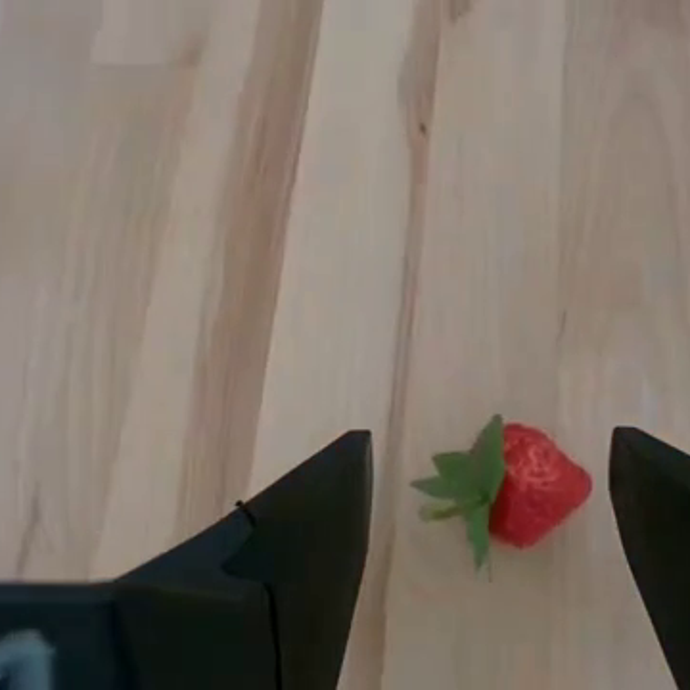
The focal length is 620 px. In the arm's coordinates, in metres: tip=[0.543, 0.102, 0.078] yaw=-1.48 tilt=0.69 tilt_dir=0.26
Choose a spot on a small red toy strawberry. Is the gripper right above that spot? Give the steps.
Small red toy strawberry: pixel (510, 482)
Spot straight below the gripper: (499, 484)
Error right in the picture ≈ 0.003 m
Error up in the picture ≈ 0.000 m
Picture right, in the arm's axes = (cos(yaw), sin(yaw)) = (cos(-1.48), sin(-1.48)) = (0.091, -0.996)
Picture up, in the arm's axes = (-sin(yaw), cos(yaw)) = (0.996, 0.091)
Move = error right × picture right + error up × picture up = 0.003 × (0.091, -0.996) + 0.000 × (0.996, 0.091) = (0.000, -0.003) m
Target = tip + move = (0.543, 0.102) + (0.000, -0.003) = (0.543, 0.099) m
Length of the move = √(0.000² + (-0.003)²) = 0.003 m
Lined up (within 0.02 m)? 0.003 < 0.02, so yes
